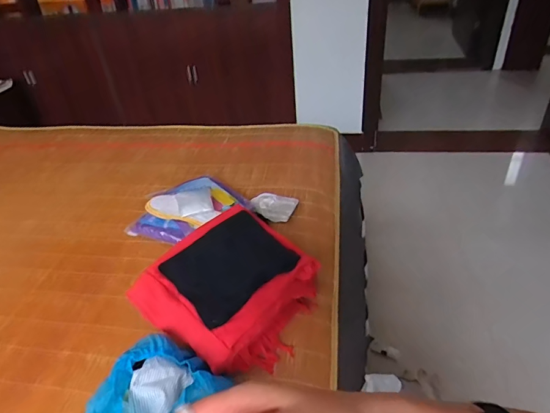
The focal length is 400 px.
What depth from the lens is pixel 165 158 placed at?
4.422ft

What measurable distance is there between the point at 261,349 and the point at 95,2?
8.357ft

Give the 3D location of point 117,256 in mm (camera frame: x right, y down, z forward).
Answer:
(-366, 115, 931)

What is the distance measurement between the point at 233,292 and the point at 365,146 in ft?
6.47

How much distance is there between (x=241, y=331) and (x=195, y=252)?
19.6cm

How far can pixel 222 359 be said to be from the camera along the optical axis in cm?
61.1

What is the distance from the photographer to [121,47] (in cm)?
220.7

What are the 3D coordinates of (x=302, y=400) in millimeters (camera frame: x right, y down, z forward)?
(16, 114, 236)

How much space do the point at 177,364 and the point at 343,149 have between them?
101.6cm

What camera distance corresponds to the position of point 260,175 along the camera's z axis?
1.17 meters

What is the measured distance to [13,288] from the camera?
88.9 cm

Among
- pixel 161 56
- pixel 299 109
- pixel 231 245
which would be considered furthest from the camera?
pixel 299 109

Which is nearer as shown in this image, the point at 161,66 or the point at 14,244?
the point at 14,244

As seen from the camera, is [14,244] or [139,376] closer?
[139,376]

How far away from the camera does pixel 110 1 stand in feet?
7.89

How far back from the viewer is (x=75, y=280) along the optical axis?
0.88 metres

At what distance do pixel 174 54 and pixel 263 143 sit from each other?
1.12m

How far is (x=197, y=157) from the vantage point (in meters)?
1.33

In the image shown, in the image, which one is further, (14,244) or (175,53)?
(175,53)

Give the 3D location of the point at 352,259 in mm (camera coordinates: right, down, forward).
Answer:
(223, 154, 1159)

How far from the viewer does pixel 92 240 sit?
39.29 inches

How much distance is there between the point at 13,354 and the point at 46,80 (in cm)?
202.6

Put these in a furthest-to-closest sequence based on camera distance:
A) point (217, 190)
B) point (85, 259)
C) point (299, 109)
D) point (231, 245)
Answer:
point (299, 109) > point (217, 190) > point (85, 259) > point (231, 245)
